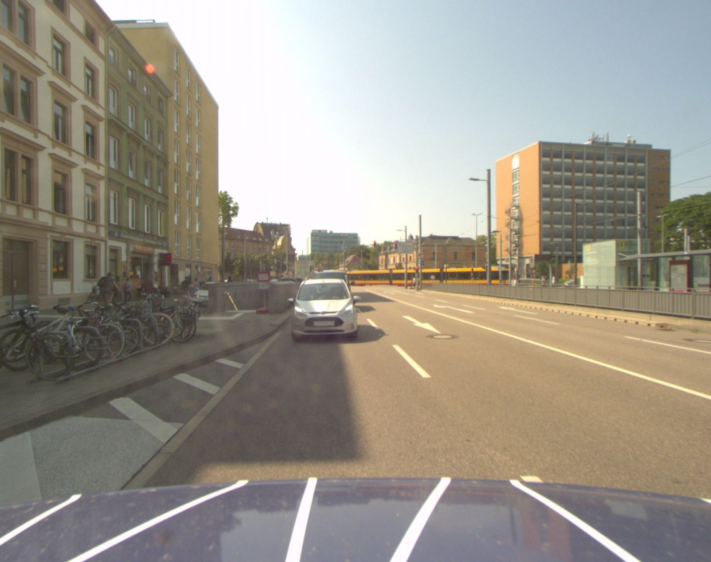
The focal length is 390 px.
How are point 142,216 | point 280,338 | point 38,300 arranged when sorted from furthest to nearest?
1. point 142,216
2. point 38,300
3. point 280,338

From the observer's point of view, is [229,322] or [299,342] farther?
[229,322]

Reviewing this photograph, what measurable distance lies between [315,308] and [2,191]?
48.0 ft

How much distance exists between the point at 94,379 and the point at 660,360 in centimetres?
1027

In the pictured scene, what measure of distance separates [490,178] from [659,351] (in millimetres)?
21557

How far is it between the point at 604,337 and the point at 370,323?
6781mm

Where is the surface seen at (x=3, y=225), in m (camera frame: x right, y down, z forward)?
(-14.26, -2.22, 14.36)

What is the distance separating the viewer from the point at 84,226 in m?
19.9

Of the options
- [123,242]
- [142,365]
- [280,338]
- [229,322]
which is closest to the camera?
[142,365]

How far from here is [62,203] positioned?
18.7 m

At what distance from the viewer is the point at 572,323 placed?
1513 cm

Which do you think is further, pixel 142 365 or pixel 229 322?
pixel 229 322

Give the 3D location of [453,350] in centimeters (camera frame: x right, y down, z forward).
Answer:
(208, 154, 905)

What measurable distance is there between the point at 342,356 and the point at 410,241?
44241mm

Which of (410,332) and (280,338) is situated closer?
(280,338)

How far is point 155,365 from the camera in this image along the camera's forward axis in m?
6.85

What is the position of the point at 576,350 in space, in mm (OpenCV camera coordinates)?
(4634, 1494, 9035)

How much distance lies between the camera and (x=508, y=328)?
42.4 ft

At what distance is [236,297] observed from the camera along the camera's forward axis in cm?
1970

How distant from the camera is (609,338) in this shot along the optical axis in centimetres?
1126

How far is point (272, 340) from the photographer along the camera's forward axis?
11.0 m

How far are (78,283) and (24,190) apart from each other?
5369mm

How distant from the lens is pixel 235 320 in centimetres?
1475
